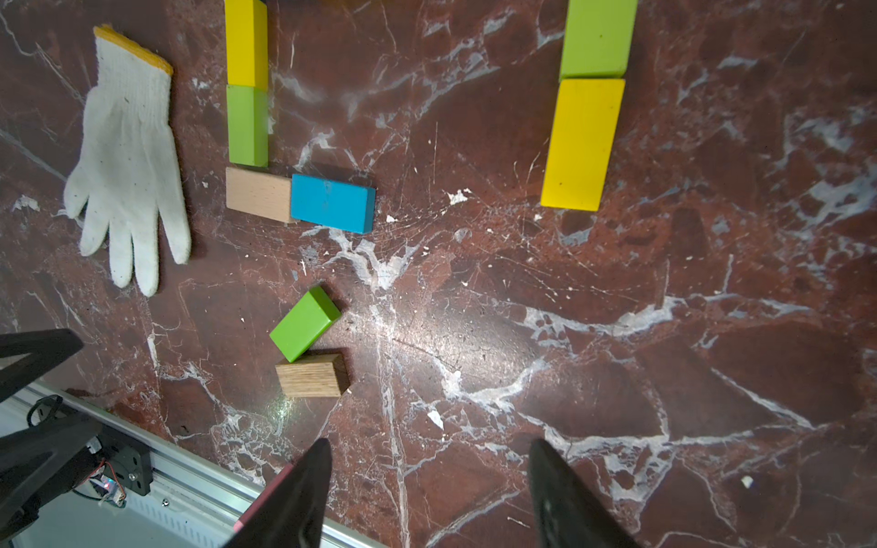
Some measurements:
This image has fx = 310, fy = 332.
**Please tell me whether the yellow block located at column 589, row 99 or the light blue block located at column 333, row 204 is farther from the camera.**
light blue block

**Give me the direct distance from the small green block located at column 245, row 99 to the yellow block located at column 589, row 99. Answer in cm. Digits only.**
22.3

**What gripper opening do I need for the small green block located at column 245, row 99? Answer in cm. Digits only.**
2.8

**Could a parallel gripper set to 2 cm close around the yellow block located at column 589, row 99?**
No.

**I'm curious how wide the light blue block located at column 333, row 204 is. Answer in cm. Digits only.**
2.9

